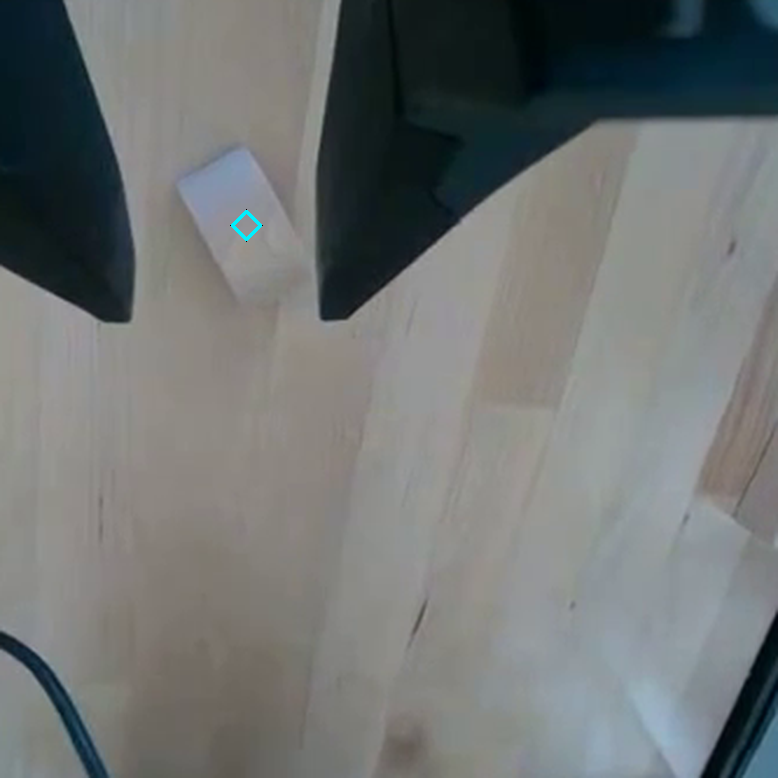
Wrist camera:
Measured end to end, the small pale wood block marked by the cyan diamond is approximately 0.057 m.
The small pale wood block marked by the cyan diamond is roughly 0.032 m across.
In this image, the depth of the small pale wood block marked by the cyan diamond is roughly 0.277 m.
